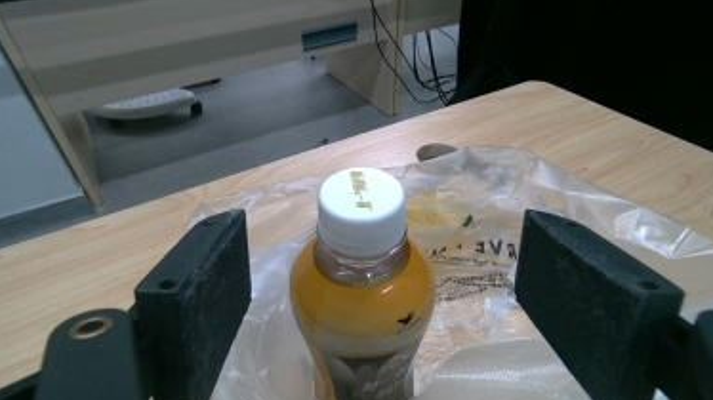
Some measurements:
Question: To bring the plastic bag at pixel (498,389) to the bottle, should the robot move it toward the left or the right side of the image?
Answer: left

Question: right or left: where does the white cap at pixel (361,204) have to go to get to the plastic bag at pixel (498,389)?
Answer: right

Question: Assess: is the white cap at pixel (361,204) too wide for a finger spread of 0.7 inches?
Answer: Yep.

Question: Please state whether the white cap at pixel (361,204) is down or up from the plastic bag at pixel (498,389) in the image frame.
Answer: up

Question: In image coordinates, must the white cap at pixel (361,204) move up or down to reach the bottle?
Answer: down

